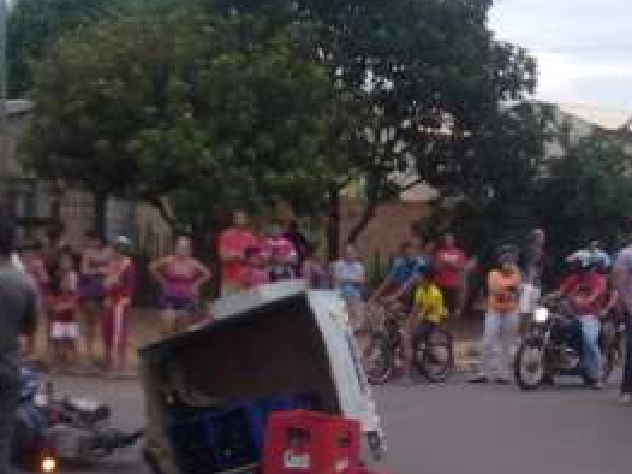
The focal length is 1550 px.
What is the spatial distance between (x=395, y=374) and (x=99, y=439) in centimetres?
716

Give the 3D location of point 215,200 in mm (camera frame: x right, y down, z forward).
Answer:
(-1525, -541, 23737)

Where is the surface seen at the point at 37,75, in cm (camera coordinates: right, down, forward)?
(-447, -258, 2546)

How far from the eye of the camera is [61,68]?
25.0 metres

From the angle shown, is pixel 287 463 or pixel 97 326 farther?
pixel 97 326

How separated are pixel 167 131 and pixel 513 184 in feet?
23.0

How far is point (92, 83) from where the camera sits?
2451 cm

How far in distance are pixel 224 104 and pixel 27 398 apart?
549 inches

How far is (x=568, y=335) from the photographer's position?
17.1m

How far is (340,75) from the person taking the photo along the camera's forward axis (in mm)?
27290

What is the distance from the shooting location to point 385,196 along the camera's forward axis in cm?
2821

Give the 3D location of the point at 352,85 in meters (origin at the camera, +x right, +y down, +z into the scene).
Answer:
(0.64, -2.66, 27.50)

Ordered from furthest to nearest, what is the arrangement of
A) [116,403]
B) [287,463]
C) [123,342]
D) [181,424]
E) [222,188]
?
[222,188] > [123,342] > [116,403] > [181,424] > [287,463]

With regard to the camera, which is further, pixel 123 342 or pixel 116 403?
pixel 123 342

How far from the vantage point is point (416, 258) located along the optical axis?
1807 cm

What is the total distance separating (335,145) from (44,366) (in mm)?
9551

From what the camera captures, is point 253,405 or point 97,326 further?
point 97,326

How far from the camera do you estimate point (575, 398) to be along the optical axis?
16.1 meters

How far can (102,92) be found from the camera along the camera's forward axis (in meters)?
24.4

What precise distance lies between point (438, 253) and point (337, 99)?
6083mm

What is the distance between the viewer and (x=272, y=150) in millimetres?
24348

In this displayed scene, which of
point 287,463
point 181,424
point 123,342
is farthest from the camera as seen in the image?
point 123,342

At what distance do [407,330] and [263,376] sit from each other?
23.6ft
